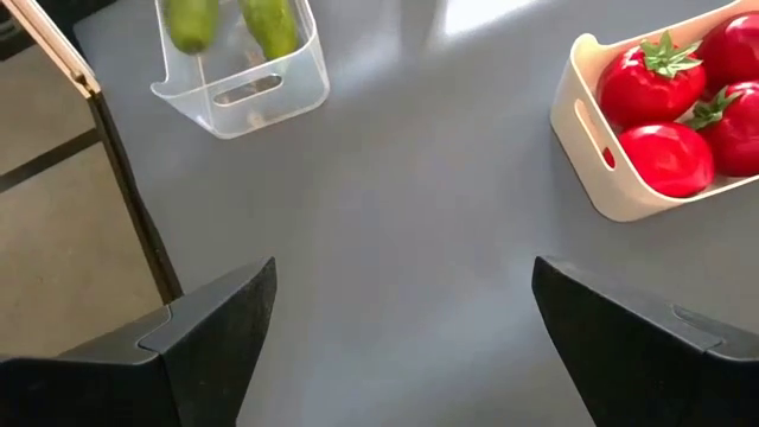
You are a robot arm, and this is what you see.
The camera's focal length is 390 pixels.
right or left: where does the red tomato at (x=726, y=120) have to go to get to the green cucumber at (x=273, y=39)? Left.
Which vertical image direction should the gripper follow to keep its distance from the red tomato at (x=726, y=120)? Down.
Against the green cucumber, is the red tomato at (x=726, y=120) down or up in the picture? Down.
